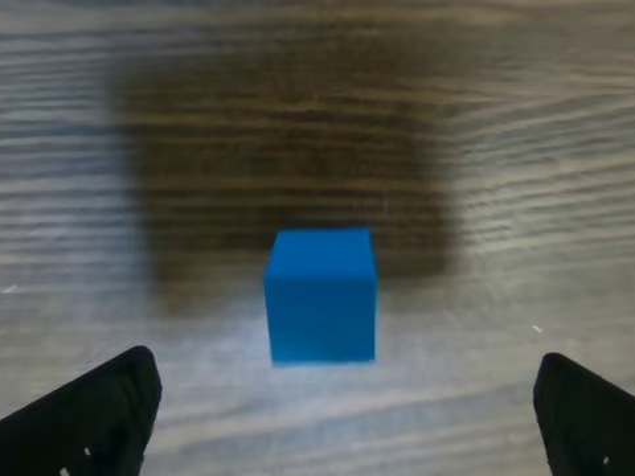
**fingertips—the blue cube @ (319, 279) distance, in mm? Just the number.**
22

